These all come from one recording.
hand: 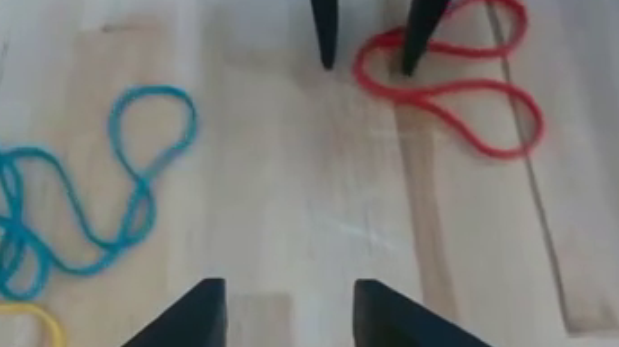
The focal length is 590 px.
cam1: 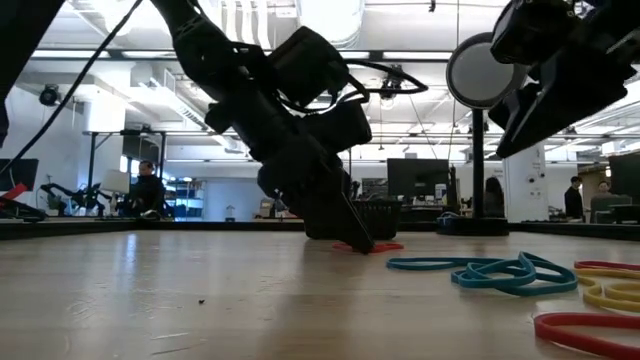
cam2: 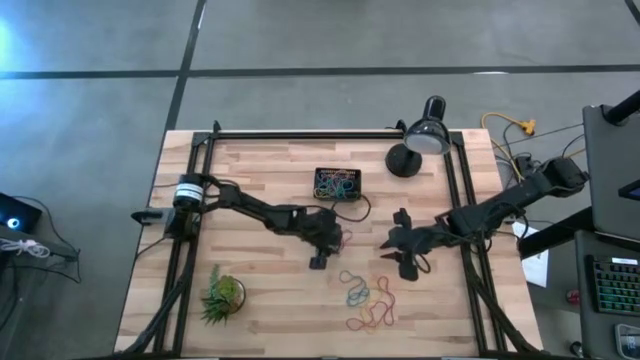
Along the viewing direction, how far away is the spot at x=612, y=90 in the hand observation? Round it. 0.24 m.
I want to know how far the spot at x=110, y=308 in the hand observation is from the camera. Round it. 0.20 m.
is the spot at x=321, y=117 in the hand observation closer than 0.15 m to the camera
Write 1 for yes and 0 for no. 0
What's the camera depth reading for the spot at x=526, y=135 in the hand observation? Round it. 0.23 m.
